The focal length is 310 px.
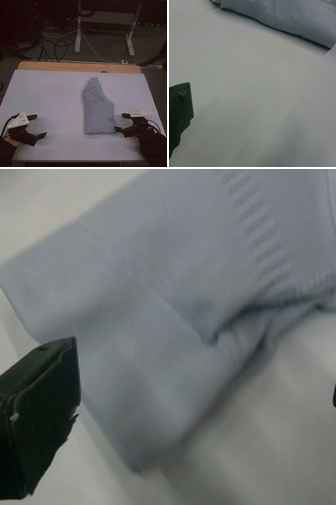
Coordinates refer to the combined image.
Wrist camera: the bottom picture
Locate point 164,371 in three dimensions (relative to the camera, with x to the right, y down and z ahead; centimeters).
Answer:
(-0.2, 1.6, 14.6)

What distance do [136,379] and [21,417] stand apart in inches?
3.25

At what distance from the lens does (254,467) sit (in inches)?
4.94

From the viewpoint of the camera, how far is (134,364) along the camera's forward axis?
14.9 centimetres

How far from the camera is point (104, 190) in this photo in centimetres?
27.4

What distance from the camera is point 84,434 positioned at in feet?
0.476

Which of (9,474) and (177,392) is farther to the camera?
(177,392)

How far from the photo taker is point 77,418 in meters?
0.150

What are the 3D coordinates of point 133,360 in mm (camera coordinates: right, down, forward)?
(-17, 11, 150)

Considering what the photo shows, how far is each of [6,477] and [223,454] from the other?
0.295 feet

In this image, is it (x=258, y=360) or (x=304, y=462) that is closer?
(x=304, y=462)

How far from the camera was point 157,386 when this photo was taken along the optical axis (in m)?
0.143

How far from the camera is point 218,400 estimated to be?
14.4 centimetres

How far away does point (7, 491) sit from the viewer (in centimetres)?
6.6

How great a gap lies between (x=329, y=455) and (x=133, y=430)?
8.4cm

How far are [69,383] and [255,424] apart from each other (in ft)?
0.286
